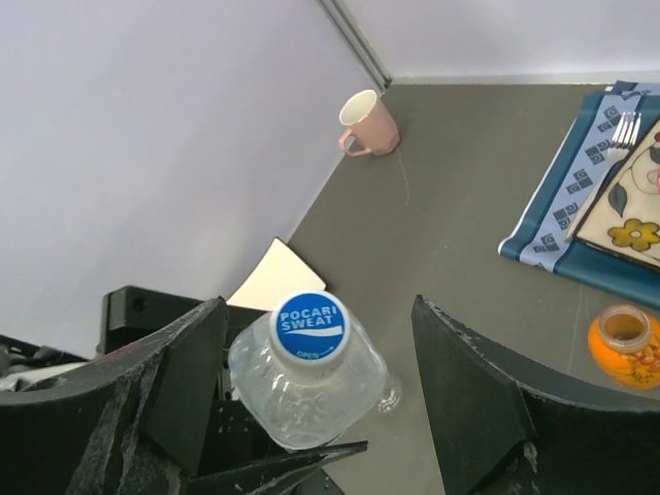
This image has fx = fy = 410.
width of the blue-white label?
1) 1 cm 2) 2 cm 3) 5 cm 4) 10 cm
Answer: 2)
Depth reading at the short orange bottle?
1) 18 cm 2) 36 cm
Answer: 2)
I want the one farther from the camera, the blue-white label or the fork at <624, 139>.
1) the blue-white label 2) the fork
Answer: 2)
